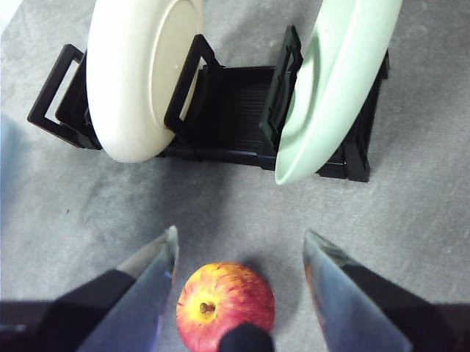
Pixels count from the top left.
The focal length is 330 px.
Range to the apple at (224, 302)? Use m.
0.233
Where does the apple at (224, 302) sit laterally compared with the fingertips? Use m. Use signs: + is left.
+0.011
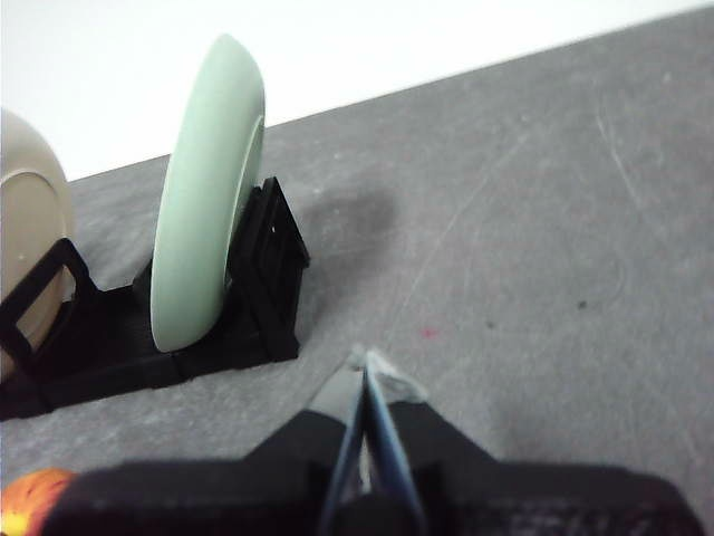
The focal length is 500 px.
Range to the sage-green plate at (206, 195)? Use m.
0.235
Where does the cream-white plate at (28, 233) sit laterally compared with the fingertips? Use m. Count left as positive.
+0.231
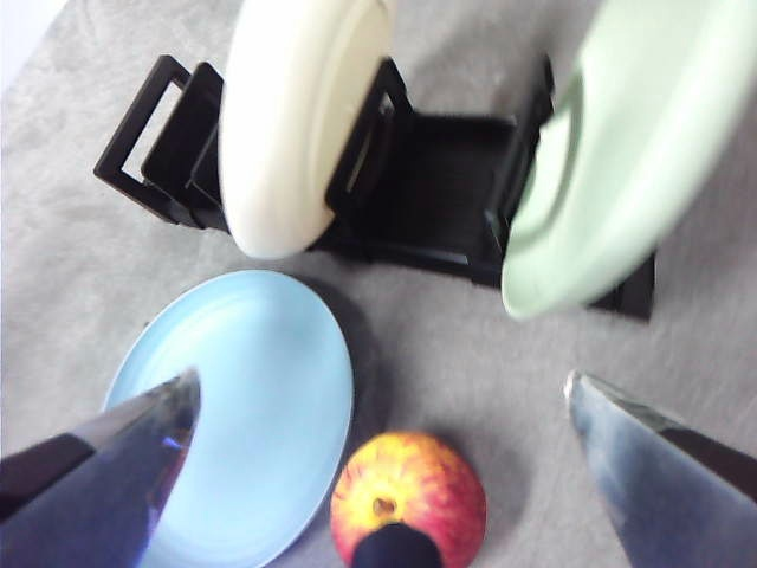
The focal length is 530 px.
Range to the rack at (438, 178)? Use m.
0.374
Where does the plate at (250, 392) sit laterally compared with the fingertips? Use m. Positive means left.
+0.094
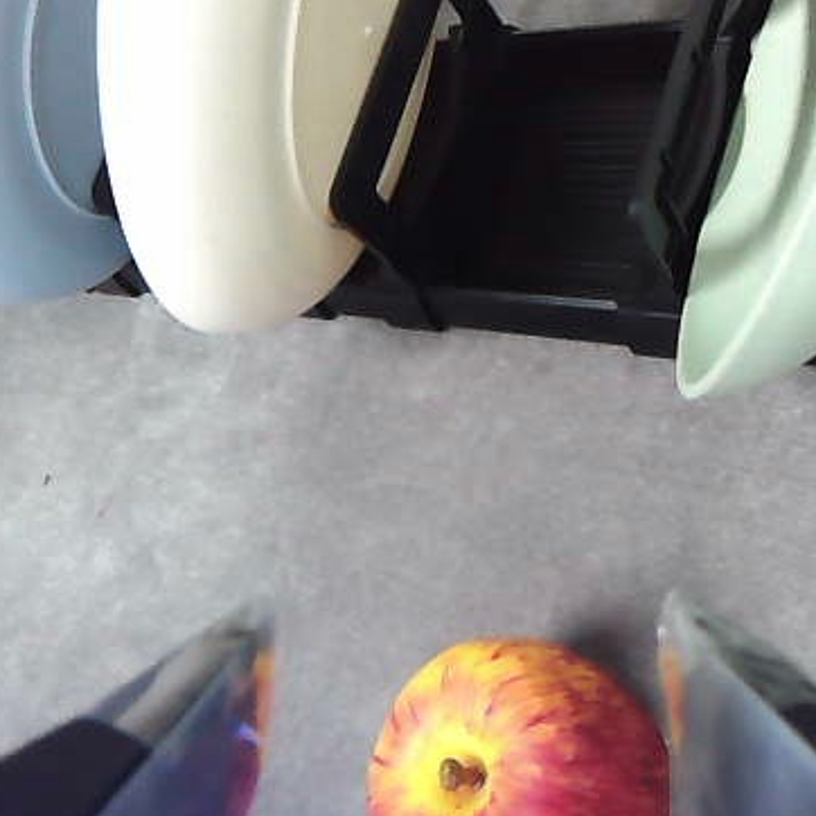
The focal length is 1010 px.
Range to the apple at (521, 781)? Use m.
0.231
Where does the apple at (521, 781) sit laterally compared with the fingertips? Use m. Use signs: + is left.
-0.011
